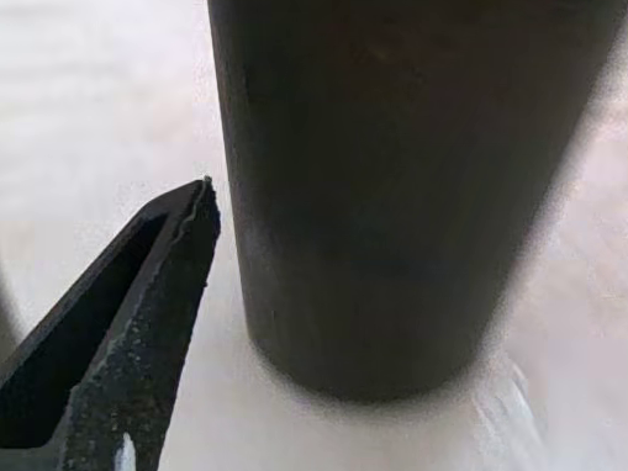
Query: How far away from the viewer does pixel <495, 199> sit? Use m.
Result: 0.141 metres
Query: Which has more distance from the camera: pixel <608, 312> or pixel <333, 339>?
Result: Pixel <608, 312>
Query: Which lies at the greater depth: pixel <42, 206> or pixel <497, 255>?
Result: Pixel <42, 206>
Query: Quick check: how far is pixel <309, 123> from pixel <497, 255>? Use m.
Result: 0.047 metres
